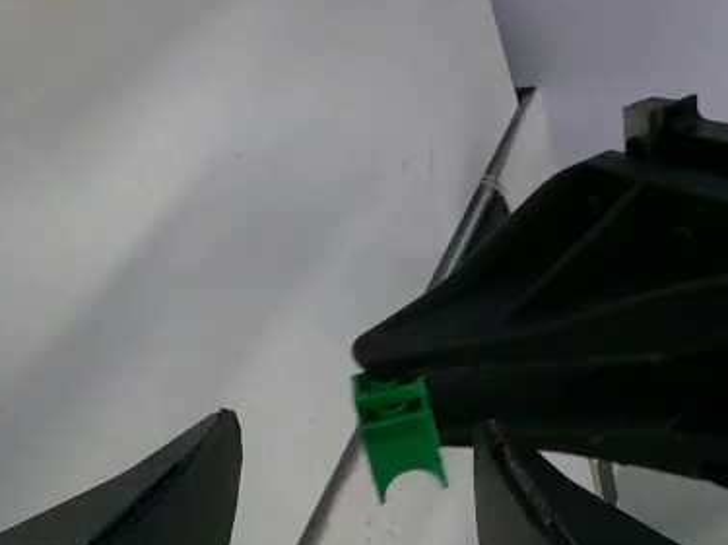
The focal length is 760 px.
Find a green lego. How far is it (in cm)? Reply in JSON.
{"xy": [400, 427], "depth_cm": 16.3}
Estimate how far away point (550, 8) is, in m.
0.769
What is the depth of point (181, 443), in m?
0.123
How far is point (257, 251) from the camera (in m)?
0.421
